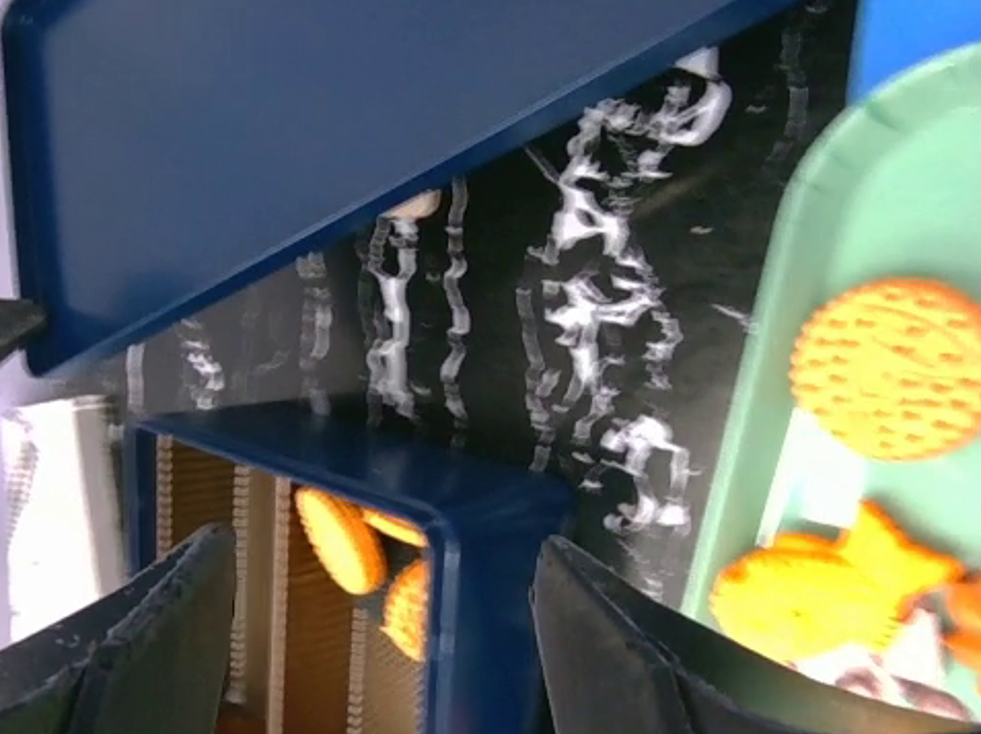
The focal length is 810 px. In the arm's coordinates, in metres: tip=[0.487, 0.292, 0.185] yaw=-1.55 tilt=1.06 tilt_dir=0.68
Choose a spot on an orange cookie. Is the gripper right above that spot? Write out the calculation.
Orange cookie: pixel (897, 364)
Going straight down, the gripper lands at: (717, 472)
Offset right in the image ≈ 0.047 m
Offset up in the image ≈ 0.032 m
Image right, in the arm's axes = (cos(yaw), sin(yaw)) = (cos(-1.55), sin(-1.55)) = (0.021, -1.000)
Image up, in the arm's axes = (-sin(yaw), cos(yaw)) = (1.000, 0.021)
Move = offset right · image right + offset up · image up = 0.047 · (0.021, -1.000) + 0.032 · (1.000, 0.021) = (0.033, -0.046) m
Goal = tip + move = (0.487, 0.292) + (0.033, -0.046) = (0.520, 0.246) m
Distance to move = √(0.033² + (-0.046)²) = 0.057 m
Lined up (within 0.02 m)? 0.057 ≥ 0.02, so no
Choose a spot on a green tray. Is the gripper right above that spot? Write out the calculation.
Green tray: pixel (897, 194)
Going straight down, the gripper lands at: (717, 472)
Offset right in the image ≈ 0.043 m
Offset up in the image ≈ 0.076 m
Image right, in the arm's axes = (cos(yaw), sin(yaw)) = (cos(-1.55), sin(-1.55)) = (0.021, -1.000)
Image up, in the arm's axes = (-sin(yaw), cos(yaw)) = (1.000, 0.021)
Move = offset right · image right + offset up · image up = 0.043 · (0.021, -1.000) + 0.076 · (1.000, 0.021) = (0.077, -0.041) m
Goal = tip + move = (0.487, 0.292) + (0.077, -0.041) = (0.564, 0.251) m
Distance to move = √(0.077² + (-0.041)²) = 0.087 m
Lined up (within 0.02 m)? 0.087 ≥ 0.02, so no
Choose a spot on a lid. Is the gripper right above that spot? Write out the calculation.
Lid: pixel (221, 105)
Going straight down, the gripper lands at: (717, 472)
Offset right in the image ≈ -0.184 m
Offset up in the image ≈ 0.137 m
Image right, in the arm's axes = (cos(yaw), sin(yaw)) = (cos(-1.55), sin(-1.55)) = (0.021, -1.000)
Image up, in the arm's axes = (-sin(yaw), cos(yaw)) = (1.000, 0.021)
Move = offset right · image right + offset up · image up = -0.184 · (0.021, -1.000) + 0.137 · (1.000, 0.021) = (0.133, 0.187) m
Goal = tip + move = (0.487, 0.292) + (0.133, 0.187) = (0.620, 0.479) m
Distance to move = √(0.133² + 0.187²) = 0.229 m
Lined up (within 0.02 m)? 0.229 ≥ 0.02, so no
